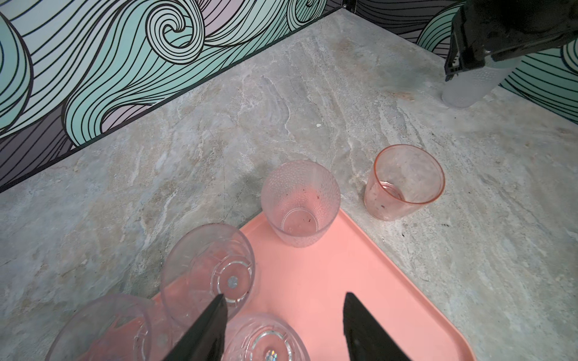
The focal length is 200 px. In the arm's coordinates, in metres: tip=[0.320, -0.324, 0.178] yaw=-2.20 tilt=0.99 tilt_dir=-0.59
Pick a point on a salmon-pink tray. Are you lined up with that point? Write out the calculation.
Salmon-pink tray: pixel (303, 279)
Spot straight below the gripper: (295, 304)
Offset right in the image ≈ 0.012 m
Offset up in the image ≈ 0.026 m
Image right, in the arm's axes = (cos(yaw), sin(yaw)) = (cos(-2.20), sin(-2.20)) = (-0.589, -0.808)
Image up, in the arm's axes = (-sin(yaw), cos(yaw)) = (0.808, -0.589)
Move = offset right × image right + offset up × image up = 0.012 × (-0.589, -0.808) + 0.026 × (0.808, -0.589) = (0.014, -0.025) m
Goal = tip + move = (0.320, -0.324) + (0.014, -0.025) = (0.334, -0.349) m
Length of the move = √(0.014² + (-0.025)²) = 0.029 m
Lined up (within 0.02 m)? 0.029 ≥ 0.02, so no
